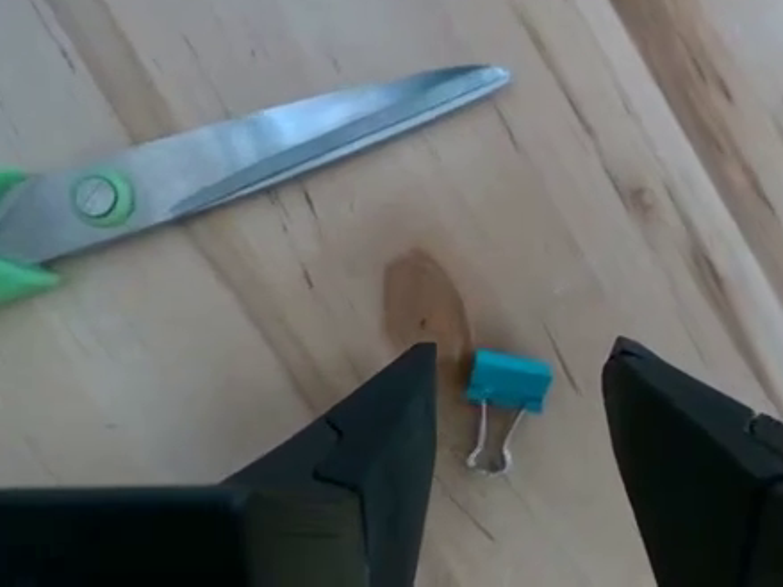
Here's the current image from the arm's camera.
In standard pixel coordinates, does the small blue binder clip at [507, 382] have a larger x-coordinate than the green-handled scissors at [125, 213]?
Yes.
If the small blue binder clip at [507, 382] stays put and the green-handled scissors at [125, 213] is nudged so they touch, which way is the green-handled scissors at [125, 213] nudged, left or right, as the camera sees it?
Right.
